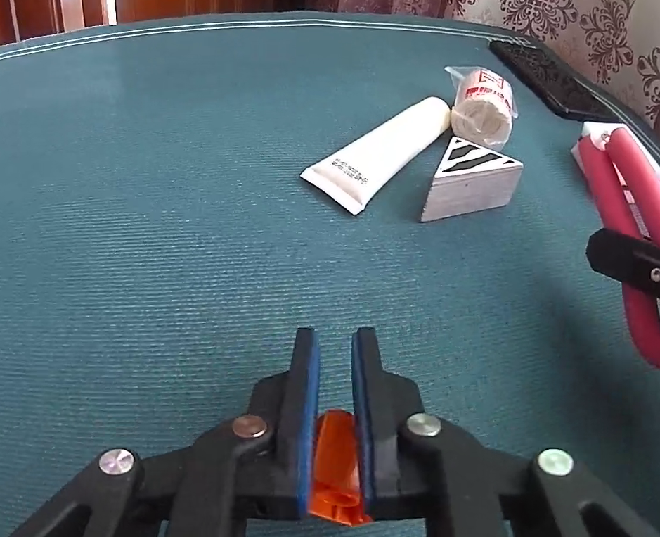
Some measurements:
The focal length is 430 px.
In this image, the depth of the striped triangular block @ (471, 186) is roughly 20 centimetres.
In this image, the depth of pixel (407, 162) is roughly 23 centimetres.
In this image, the depth of the orange toy brick @ (335, 471) is roughly 10 centimetres.
In this image, the depth of pixel (13, 497) is roughly 10 centimetres.
In this image, the depth of the white tube @ (376, 155) is roughly 22 centimetres.
In this image, the depth of the wrapped white roll @ (484, 105) is roughly 23 centimetres.
Pixel (447, 245) has a depth from the camera of 20 centimetres.
Going straight from the wrapped white roll @ (484, 105) to the orange toy brick @ (335, 471) covers 21 centimetres.
